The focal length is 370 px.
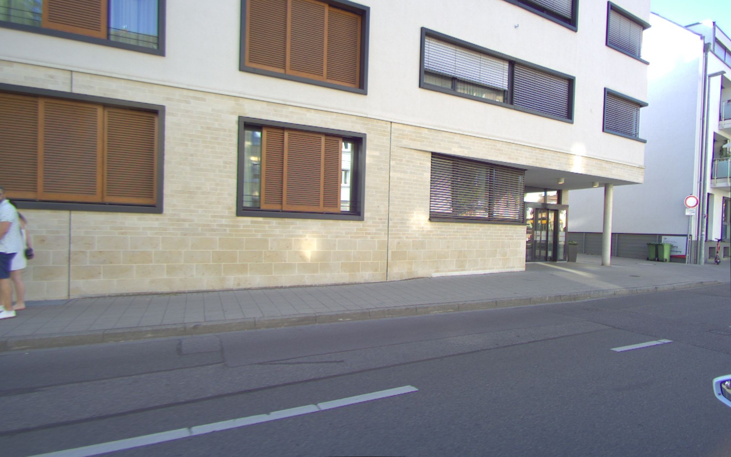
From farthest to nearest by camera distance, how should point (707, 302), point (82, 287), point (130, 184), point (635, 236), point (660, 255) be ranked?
point (635, 236), point (660, 255), point (707, 302), point (130, 184), point (82, 287)

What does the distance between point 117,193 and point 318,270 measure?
4.39m

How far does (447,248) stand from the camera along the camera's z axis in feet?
35.9

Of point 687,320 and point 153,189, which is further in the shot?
point 153,189

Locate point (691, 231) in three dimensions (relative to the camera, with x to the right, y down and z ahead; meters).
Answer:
(15.88, 0.02, 18.38)

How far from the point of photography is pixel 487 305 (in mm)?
7922

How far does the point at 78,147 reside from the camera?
23.2ft

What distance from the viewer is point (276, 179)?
8.66 m

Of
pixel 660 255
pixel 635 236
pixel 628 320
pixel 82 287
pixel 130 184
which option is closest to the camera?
pixel 628 320

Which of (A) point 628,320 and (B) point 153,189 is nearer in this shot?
(A) point 628,320

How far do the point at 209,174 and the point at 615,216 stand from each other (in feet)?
75.5

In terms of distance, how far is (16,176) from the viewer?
678 cm

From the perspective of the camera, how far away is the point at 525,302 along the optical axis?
8314 mm

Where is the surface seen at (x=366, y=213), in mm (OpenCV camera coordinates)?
(-47, -420, 9410)

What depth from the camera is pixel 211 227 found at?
25.9 feet

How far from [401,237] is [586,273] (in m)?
6.61

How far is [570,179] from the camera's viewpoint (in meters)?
15.5

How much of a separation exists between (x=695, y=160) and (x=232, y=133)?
21.8m

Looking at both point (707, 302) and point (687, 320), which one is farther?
point (707, 302)

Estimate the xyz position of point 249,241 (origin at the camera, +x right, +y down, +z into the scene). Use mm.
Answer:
(-2612, 219, 8230)

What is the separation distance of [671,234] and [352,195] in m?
18.3

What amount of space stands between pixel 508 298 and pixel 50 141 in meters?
9.48

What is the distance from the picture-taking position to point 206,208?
7.83 meters
